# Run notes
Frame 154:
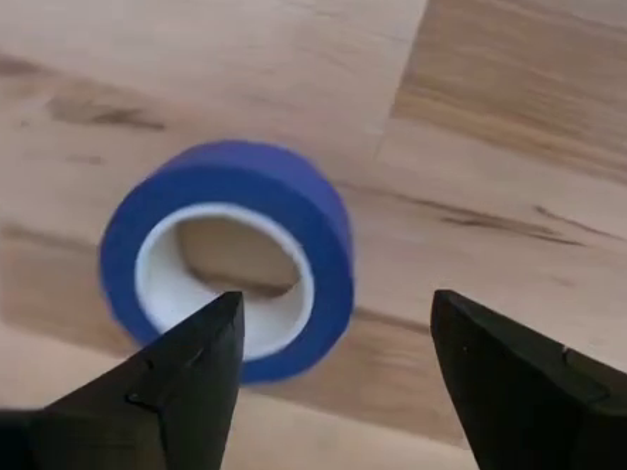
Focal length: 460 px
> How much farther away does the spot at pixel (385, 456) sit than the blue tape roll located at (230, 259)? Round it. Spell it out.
three centimetres
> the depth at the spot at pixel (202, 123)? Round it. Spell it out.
twelve centimetres
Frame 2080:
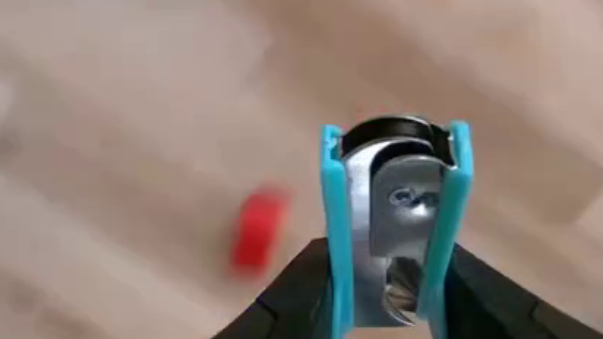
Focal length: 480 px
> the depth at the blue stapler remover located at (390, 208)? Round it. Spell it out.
eight centimetres
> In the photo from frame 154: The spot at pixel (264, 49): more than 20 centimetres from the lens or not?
no
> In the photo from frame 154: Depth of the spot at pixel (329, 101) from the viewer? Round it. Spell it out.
twelve centimetres
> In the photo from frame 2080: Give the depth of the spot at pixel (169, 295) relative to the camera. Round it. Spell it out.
twenty-five centimetres
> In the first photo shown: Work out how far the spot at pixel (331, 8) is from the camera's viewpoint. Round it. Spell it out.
eleven centimetres
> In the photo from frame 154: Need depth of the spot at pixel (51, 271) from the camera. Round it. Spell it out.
fifteen centimetres
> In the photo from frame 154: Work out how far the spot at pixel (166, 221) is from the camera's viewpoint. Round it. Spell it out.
eleven centimetres
